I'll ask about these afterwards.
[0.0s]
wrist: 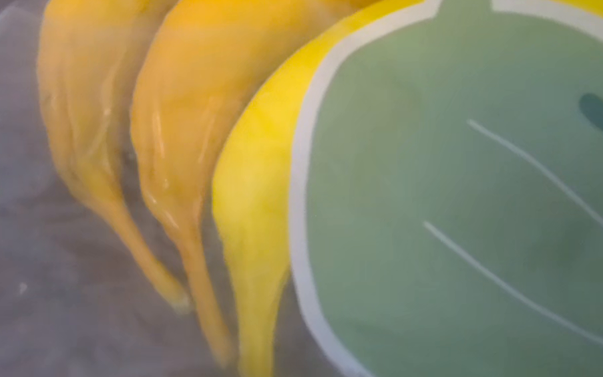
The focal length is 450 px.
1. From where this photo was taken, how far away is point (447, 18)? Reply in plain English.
Close to 10.0 cm.
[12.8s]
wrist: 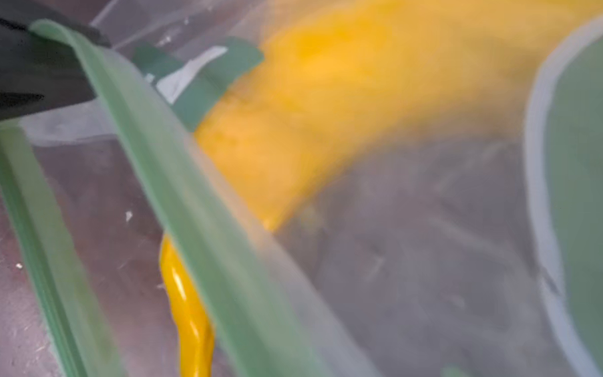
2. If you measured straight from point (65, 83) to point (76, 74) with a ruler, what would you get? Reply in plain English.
Just about 0.3 cm.
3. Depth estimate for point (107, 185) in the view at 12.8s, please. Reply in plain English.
Somewhere near 16.7 cm.
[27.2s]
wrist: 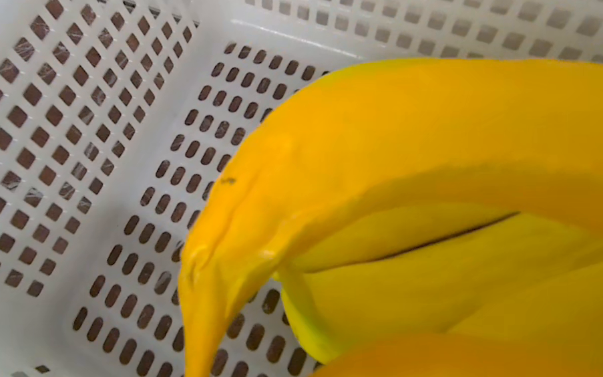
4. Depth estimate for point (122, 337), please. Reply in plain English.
Depth: 19.6 cm.
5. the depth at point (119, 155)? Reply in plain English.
Estimated at 21.4 cm.
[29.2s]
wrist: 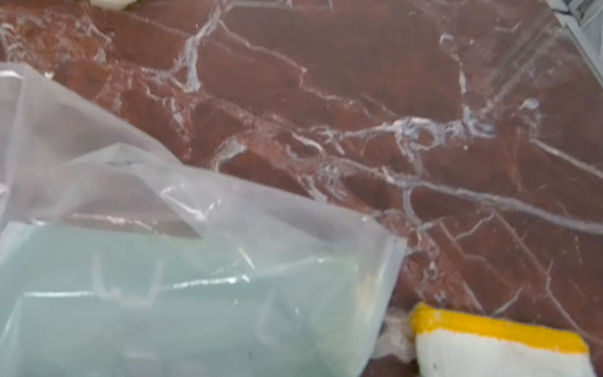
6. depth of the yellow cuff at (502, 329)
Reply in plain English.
Depth: 19.8 cm.
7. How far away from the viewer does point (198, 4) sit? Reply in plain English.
Close to 26.1 cm.
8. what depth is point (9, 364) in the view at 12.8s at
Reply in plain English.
15.3 cm from the camera.
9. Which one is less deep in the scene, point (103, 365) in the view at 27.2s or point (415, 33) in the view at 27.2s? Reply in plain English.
Point (103, 365) in the view at 27.2s is nearer.
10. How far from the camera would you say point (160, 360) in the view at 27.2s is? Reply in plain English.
I'd say 19.3 cm.
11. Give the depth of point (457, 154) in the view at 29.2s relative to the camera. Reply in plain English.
Maybe 26.4 cm.
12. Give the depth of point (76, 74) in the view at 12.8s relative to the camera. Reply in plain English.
Its depth is about 8.8 cm.
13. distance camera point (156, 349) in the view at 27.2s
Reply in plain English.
The camera is 19.5 cm from point (156, 349) in the view at 27.2s.
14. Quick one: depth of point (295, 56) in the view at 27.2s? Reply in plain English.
Maybe 25.1 cm.
